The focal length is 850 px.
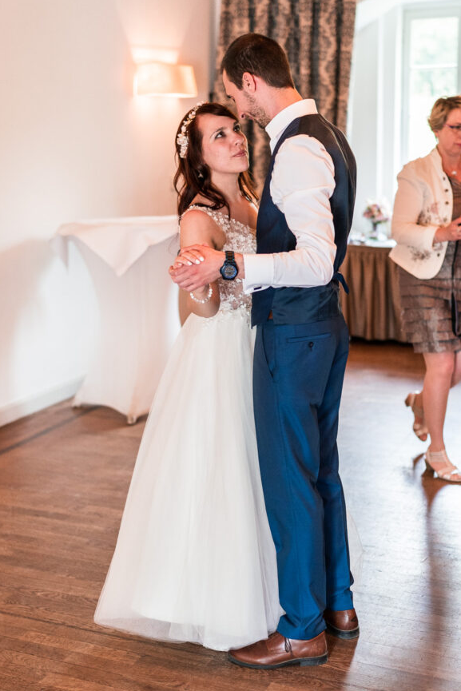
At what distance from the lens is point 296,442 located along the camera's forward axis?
86.8 inches

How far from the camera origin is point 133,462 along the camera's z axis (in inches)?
155

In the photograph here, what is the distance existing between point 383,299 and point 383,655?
4.07 metres

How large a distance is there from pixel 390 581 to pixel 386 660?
0.48m

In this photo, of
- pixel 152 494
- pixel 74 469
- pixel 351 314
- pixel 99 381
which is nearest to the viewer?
pixel 152 494

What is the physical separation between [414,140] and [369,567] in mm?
5292

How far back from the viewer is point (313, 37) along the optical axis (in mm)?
6473

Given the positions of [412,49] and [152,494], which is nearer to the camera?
[152,494]

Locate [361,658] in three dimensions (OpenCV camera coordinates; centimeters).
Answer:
(36, 86, 235)

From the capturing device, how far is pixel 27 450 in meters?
4.19

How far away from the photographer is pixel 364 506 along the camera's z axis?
342 centimetres

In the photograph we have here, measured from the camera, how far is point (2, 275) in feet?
15.0

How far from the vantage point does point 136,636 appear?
251 centimetres

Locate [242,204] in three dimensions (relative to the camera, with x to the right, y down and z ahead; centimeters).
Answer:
(3, -41, 248)

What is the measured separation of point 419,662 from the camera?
2319 millimetres

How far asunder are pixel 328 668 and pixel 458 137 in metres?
2.21

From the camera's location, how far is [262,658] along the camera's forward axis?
7.53 feet

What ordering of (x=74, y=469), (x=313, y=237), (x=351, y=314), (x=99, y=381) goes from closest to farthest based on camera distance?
(x=313, y=237) < (x=74, y=469) < (x=99, y=381) < (x=351, y=314)

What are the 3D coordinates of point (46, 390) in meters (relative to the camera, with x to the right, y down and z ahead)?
(-1.06, 0.26, 4.96)

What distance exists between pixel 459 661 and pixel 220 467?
2.74 feet

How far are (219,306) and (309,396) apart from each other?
0.38 m

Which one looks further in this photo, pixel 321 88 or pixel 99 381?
pixel 321 88

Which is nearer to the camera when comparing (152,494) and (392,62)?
(152,494)
